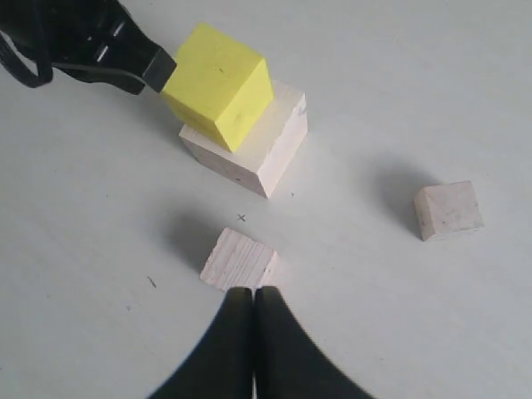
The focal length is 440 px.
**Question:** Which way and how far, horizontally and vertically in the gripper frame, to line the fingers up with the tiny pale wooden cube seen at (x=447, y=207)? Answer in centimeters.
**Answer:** Right: 16.4 cm and down: 6.0 cm

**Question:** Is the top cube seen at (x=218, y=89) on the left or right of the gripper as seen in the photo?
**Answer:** Left

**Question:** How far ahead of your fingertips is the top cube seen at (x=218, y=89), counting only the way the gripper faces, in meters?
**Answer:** 0.214 m

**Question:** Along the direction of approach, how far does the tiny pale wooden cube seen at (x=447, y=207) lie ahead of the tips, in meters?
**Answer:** 0.233 m

